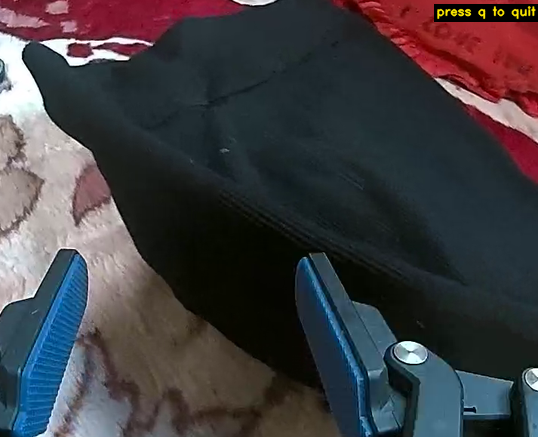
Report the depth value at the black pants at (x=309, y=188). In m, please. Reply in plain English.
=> I'd say 0.214 m.
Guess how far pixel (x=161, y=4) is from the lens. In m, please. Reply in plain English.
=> Approximately 0.312 m.
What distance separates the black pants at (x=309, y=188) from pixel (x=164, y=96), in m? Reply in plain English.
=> About 0.082 m apart.
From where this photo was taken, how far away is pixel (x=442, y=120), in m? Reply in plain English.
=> Roughly 0.283 m.
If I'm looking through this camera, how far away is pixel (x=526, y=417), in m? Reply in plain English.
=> Close to 0.069 m.
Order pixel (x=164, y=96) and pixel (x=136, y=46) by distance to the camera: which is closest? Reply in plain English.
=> Pixel (x=164, y=96) sits closer.
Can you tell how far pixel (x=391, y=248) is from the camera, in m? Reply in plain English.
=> Roughly 0.206 m.
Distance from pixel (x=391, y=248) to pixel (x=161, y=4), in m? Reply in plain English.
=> I get 0.242 m.
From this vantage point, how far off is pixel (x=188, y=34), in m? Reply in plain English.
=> Maybe 0.228 m.
